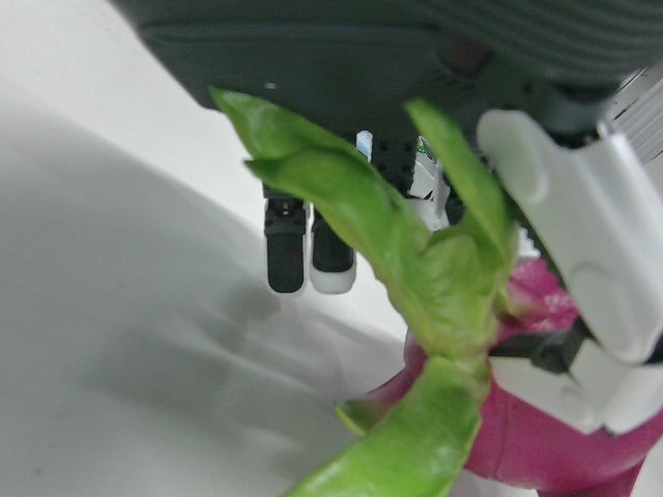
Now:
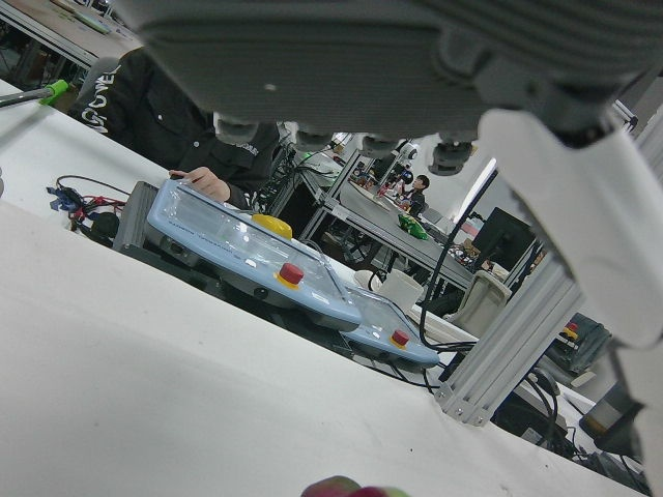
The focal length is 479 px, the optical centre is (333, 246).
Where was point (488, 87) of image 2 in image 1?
on the gripper
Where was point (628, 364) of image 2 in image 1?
moved
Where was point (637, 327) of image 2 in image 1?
on the gripper
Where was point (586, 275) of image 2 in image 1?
on the gripper
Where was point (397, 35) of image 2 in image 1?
on the gripper
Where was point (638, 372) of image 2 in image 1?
moved
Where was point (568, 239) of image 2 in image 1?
on the gripper
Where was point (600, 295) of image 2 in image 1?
on the gripper
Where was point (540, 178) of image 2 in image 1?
on the gripper
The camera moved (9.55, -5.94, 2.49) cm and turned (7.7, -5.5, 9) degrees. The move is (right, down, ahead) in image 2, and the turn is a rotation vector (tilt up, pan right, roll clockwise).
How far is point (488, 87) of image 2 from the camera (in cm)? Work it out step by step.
Match in image 1: it moves with the camera, so can't triangulate
Depth by eye: about 8.0 cm
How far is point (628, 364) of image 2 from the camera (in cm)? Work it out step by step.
Match in image 1: it moved, so can't triangulate
Depth by eye: about 8.9 cm
